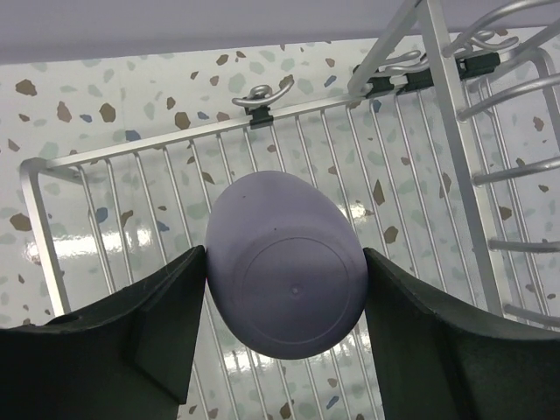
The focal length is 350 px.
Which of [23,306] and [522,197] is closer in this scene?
[23,306]

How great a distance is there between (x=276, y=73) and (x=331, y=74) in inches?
2.23

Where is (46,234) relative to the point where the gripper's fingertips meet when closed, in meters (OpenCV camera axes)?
(-0.166, -0.004, 0.088)

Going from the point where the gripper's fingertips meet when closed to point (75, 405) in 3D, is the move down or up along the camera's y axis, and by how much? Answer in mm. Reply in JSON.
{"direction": "down", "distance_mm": 17}

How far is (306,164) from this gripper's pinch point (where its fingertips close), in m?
0.214

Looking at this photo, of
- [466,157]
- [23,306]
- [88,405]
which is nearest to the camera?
[88,405]

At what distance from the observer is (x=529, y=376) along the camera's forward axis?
1.84 inches

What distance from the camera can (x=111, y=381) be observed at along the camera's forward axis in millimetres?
70

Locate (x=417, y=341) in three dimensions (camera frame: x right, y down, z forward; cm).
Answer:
(3.0, 2.9, 7.9)

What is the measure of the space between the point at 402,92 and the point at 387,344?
0.813ft

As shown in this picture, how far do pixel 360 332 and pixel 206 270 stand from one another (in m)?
0.253

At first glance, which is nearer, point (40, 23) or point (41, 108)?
point (40, 23)

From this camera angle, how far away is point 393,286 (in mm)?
99

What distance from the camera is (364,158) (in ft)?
1.173

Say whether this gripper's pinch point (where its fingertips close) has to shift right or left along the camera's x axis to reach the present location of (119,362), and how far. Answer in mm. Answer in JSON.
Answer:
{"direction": "left", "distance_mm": 35}

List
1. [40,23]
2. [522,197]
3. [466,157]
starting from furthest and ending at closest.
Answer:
[522,197], [40,23], [466,157]

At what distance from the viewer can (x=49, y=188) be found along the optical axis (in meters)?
0.322

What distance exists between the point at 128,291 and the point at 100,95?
0.303 m

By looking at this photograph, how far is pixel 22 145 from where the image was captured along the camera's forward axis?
32.0 cm

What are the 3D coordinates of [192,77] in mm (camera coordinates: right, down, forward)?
(-94, -137, 340)

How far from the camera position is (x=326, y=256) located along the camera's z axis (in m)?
0.116

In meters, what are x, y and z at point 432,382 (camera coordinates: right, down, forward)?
(0.031, 0.035, 0.072)

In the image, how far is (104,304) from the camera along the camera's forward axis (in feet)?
0.285

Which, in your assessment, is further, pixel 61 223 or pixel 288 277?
pixel 61 223

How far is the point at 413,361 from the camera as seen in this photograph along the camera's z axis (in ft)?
0.271

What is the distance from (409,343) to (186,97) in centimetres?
32.1

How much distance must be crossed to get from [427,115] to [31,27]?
0.380 metres
